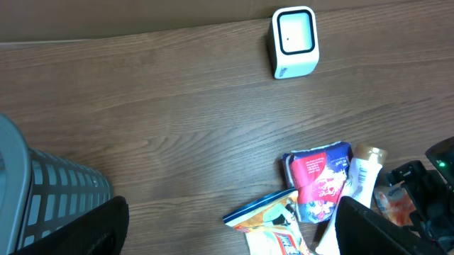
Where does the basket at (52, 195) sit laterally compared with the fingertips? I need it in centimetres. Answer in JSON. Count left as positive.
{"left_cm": 18.7}
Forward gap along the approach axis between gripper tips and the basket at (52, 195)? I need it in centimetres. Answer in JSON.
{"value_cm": 11.6}
